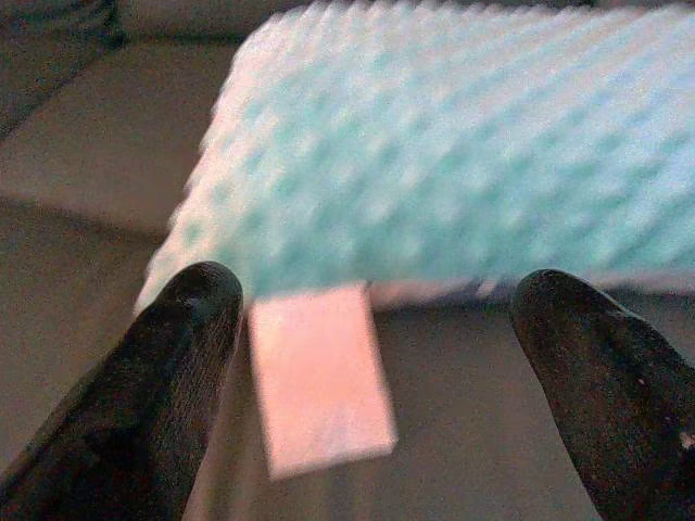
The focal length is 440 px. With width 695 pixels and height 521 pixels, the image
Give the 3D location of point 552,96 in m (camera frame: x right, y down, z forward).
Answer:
(0.090, -0.074, 0.196)

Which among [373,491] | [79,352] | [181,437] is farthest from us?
[79,352]

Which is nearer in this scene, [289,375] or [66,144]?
[289,375]

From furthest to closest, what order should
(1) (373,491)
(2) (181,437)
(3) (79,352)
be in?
(3) (79,352), (1) (373,491), (2) (181,437)

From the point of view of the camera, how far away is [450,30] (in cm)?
22.7

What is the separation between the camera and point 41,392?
185 mm

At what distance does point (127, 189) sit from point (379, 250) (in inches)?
8.37

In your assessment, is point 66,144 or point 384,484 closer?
point 384,484

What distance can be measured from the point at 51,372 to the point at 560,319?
205 millimetres

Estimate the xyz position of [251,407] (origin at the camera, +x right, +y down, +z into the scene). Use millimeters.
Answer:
(-40, 60, 178)

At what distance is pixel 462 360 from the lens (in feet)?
0.628

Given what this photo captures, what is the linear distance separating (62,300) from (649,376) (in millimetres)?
249

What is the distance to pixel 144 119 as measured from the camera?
0.360 m

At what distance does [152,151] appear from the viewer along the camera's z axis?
0.328 meters

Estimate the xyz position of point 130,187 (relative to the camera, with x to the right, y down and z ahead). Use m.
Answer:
(-0.153, -0.051, 0.304)

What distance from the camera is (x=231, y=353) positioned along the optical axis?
9.5cm

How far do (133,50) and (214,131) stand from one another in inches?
14.27

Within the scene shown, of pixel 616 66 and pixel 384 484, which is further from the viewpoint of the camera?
pixel 616 66

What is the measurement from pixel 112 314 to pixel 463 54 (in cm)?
21.2

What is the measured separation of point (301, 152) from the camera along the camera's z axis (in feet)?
0.589

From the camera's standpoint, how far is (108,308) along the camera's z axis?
0.710ft

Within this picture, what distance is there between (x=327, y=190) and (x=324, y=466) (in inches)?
4.21

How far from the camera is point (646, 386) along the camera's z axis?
0.205 feet
